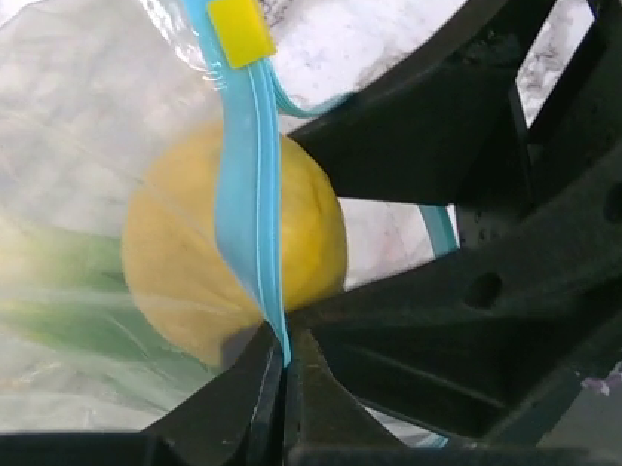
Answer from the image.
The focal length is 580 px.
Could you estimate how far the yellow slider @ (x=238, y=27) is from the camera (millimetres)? Looks like 126 mm.
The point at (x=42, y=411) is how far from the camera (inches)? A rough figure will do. Roughly 12 in from the viewpoint.
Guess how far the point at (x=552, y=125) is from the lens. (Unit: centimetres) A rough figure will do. Maybe 17 cm.
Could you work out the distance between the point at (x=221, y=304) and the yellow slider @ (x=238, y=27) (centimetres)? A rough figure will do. About 7 cm.
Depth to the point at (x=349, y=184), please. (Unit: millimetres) Roughly 207 mm from the viewpoint.
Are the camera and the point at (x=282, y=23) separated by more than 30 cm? Yes
